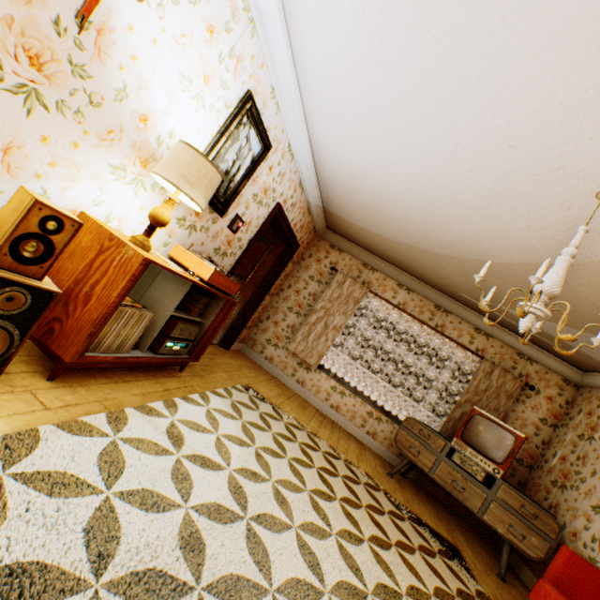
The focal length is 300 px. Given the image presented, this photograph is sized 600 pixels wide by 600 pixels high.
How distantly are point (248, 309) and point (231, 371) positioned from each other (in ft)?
4.69

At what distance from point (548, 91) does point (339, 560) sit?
3.25m

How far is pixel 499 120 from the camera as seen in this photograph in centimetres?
218

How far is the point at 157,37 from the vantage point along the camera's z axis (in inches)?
74.4

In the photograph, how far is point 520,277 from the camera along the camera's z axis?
3779 millimetres

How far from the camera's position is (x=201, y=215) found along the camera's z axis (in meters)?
3.11

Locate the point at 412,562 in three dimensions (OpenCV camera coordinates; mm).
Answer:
(950, 2229, 2543)

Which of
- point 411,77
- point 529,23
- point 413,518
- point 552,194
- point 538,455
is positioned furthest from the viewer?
point 538,455

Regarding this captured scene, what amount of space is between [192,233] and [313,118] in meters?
1.91

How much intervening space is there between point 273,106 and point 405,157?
1.47 meters

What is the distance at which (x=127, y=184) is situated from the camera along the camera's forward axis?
7.40 feet

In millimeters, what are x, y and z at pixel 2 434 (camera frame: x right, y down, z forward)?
(-1317, 595, 1327)

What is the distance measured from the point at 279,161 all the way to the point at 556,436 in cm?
614

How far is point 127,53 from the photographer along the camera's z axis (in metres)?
1.81

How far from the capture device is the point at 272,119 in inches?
127

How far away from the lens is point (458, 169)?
2.81 metres

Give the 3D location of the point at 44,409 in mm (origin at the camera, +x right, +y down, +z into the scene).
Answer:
(-1404, 600, 1648)

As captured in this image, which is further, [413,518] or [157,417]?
[413,518]

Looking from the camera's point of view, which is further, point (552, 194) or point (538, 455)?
point (538, 455)

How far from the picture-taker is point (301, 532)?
1.99 meters

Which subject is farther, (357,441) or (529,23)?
(357,441)

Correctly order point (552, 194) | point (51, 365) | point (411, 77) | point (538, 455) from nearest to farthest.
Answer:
point (51, 365)
point (411, 77)
point (552, 194)
point (538, 455)

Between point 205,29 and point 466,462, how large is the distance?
553cm
